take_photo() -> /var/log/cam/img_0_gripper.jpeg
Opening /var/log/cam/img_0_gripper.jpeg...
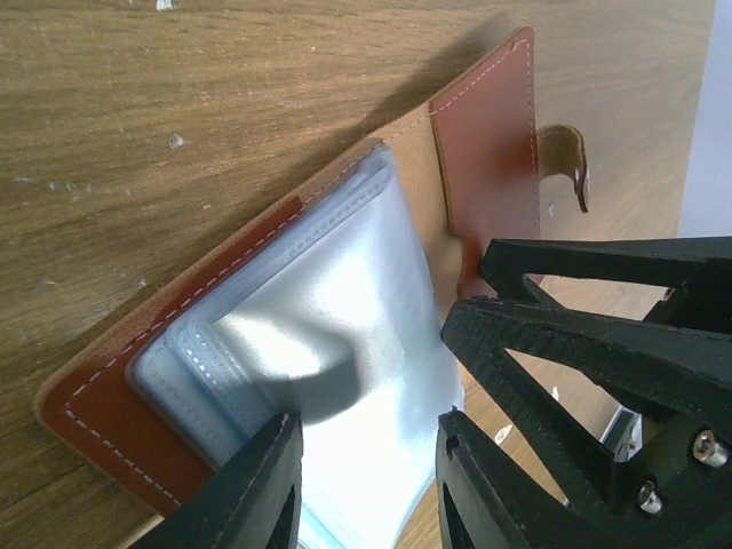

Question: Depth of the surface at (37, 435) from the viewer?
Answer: 6.9 centimetres.

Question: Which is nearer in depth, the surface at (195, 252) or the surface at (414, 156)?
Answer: The surface at (195, 252).

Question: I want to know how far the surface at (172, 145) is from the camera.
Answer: 7.5 centimetres.

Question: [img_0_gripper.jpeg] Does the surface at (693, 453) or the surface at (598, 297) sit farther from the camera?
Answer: The surface at (598, 297).

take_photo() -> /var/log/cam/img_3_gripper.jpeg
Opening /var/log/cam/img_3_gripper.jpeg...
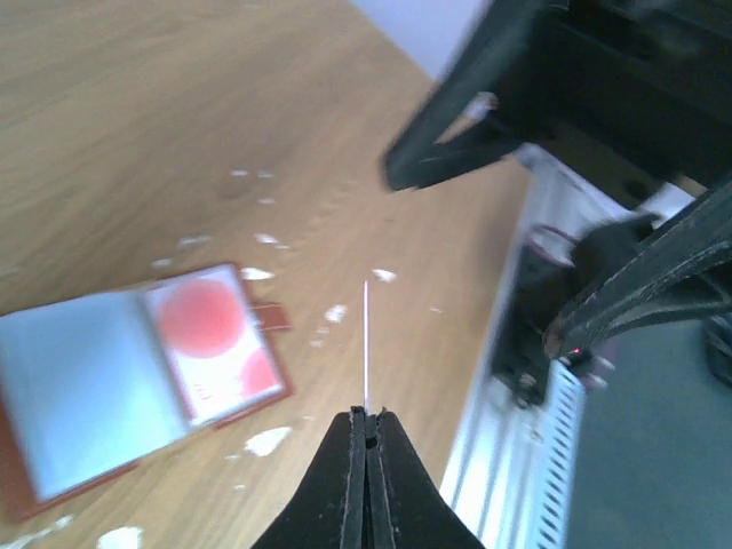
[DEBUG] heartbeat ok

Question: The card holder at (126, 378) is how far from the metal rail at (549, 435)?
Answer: 36.7 centimetres.

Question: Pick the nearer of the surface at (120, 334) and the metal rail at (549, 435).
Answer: The surface at (120, 334).

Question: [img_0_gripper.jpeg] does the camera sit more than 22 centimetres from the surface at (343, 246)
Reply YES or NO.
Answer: NO.

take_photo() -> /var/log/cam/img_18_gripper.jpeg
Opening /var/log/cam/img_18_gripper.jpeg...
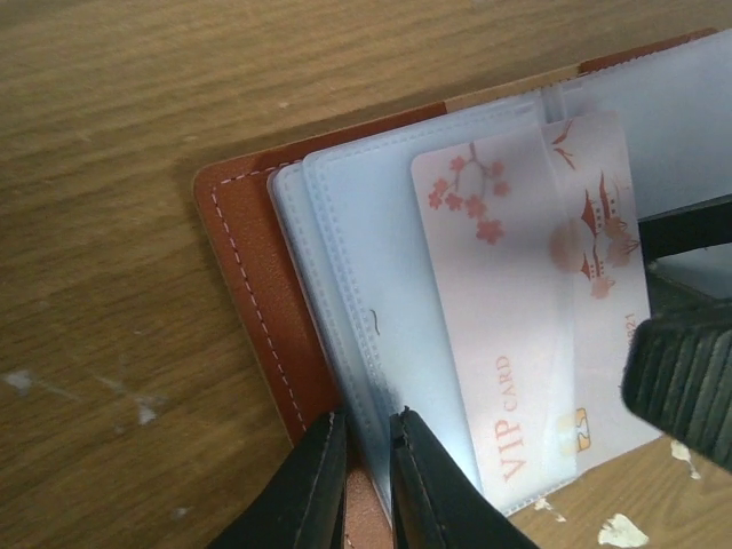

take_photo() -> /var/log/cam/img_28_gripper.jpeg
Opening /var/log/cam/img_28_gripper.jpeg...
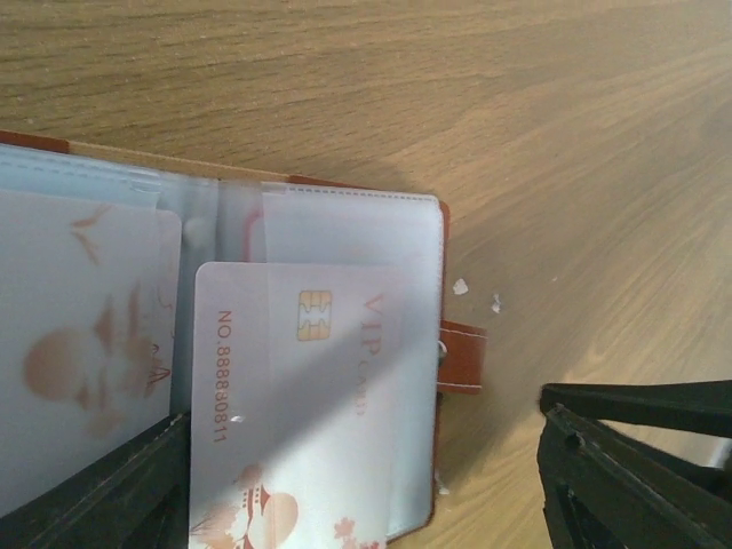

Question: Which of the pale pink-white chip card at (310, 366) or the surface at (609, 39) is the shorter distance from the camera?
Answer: The pale pink-white chip card at (310, 366).

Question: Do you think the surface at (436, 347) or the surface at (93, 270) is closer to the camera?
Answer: The surface at (93, 270).

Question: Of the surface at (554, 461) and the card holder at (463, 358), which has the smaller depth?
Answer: The surface at (554, 461).

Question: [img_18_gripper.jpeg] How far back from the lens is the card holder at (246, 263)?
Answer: 8.8 centimetres.

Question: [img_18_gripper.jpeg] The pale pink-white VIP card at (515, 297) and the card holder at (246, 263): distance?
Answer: 5.9 centimetres.

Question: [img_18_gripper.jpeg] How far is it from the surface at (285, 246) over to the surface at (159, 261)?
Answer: 2.4 centimetres.

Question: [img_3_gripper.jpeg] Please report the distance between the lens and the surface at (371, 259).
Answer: 40.2 centimetres.

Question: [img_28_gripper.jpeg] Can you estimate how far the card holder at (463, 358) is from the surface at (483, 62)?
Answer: 10.1 centimetres.

